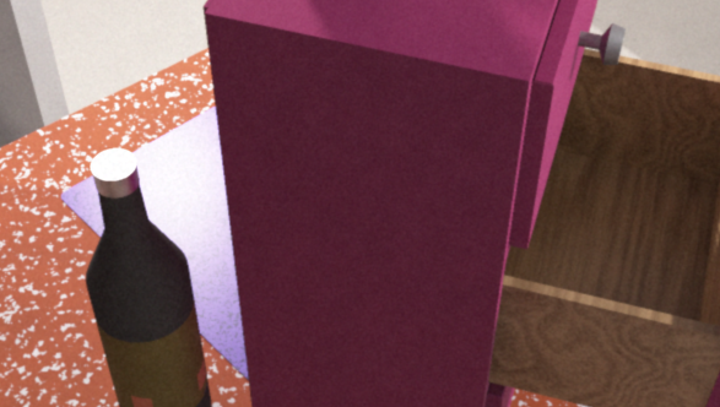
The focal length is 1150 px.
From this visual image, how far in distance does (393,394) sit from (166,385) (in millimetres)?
191

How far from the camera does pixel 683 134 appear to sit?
3.063 ft

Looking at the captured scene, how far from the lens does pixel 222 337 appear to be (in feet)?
3.47

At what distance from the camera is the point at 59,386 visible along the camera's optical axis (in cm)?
102.4

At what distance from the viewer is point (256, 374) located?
2.894ft

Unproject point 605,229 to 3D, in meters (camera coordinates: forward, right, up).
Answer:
(0.927, 0.199, -0.021)

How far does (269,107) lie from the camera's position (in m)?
0.67

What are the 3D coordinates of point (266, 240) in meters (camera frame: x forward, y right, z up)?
(0.761, -0.061, -0.025)

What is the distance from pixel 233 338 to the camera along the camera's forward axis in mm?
1058

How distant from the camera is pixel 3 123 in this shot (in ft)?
8.26

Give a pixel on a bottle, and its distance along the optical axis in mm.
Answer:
(145,313), 848 mm

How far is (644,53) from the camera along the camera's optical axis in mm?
2787

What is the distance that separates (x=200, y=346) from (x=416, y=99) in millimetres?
386
